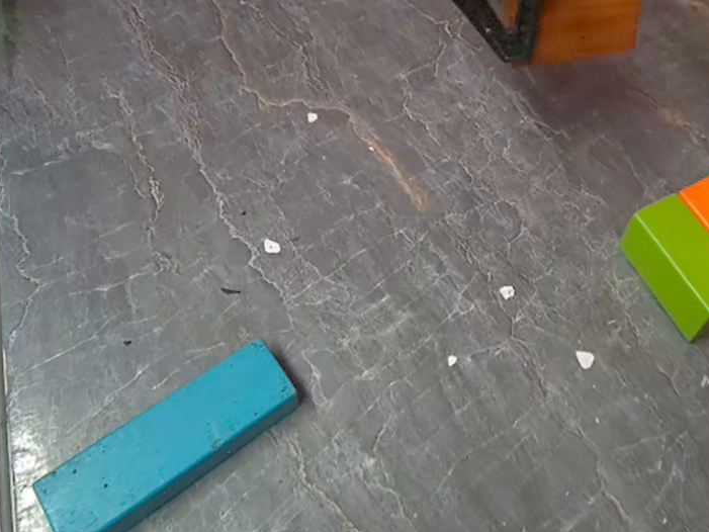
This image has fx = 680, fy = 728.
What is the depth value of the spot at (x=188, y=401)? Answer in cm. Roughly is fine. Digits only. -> 30
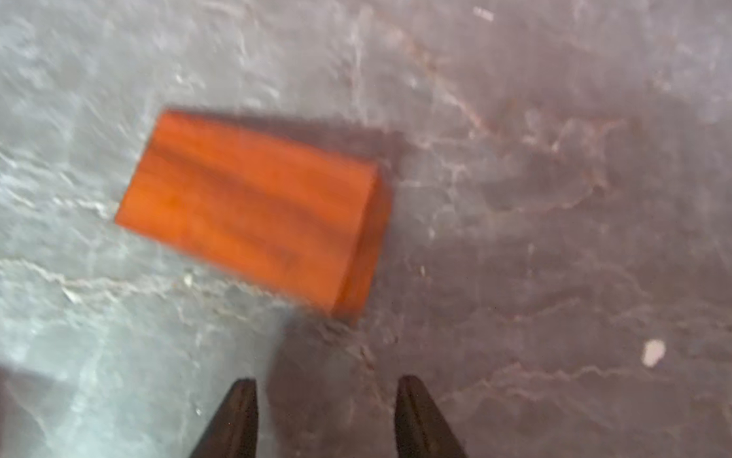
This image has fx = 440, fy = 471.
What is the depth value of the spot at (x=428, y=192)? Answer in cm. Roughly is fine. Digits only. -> 12
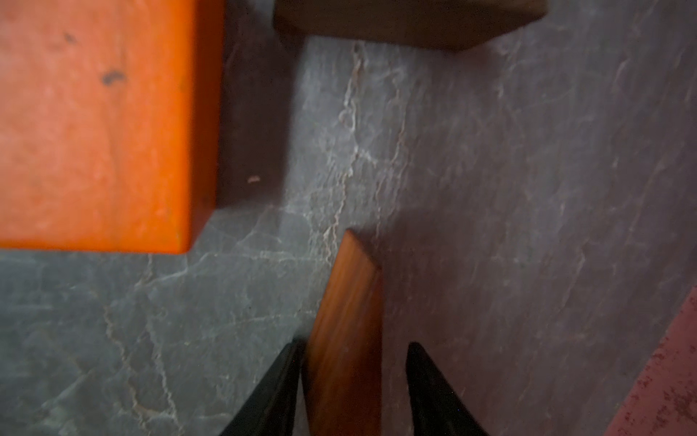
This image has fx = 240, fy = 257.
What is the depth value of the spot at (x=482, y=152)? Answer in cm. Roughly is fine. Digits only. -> 10
